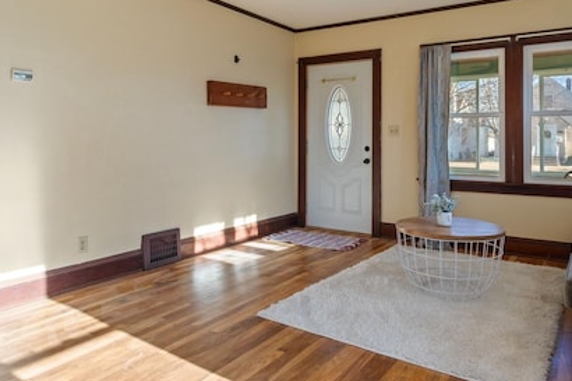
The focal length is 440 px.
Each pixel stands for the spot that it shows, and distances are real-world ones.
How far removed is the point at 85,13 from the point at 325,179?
3.34m

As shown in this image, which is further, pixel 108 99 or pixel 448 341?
pixel 108 99

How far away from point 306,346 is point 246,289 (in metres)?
1.08

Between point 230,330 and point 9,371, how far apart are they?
1142mm

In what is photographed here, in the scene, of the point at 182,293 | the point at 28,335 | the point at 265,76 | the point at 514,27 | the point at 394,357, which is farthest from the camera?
the point at 265,76

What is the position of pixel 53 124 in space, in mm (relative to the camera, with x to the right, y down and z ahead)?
(-1776, -515, 3553)

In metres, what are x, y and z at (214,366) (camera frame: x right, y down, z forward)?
(-0.37, 0.92, 2.43)

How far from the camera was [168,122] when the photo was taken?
438 cm

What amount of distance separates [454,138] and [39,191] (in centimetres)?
406

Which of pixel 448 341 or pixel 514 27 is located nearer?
pixel 448 341

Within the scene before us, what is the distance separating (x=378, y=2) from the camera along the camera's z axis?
4.64m

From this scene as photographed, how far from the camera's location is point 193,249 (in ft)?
15.3

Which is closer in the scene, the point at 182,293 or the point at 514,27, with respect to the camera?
the point at 182,293

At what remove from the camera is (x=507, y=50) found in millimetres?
4386

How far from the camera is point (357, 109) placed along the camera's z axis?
551 cm

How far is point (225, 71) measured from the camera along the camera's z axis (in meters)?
4.95

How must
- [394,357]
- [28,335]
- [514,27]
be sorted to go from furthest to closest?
1. [514,27]
2. [28,335]
3. [394,357]

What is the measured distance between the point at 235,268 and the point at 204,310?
1001mm

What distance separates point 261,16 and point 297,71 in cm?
97

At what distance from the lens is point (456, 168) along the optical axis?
4870mm

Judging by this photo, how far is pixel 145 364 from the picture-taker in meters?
2.48

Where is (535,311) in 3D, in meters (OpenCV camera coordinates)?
(1.68, 0.81, 2.87)

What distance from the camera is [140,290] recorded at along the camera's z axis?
11.9 ft
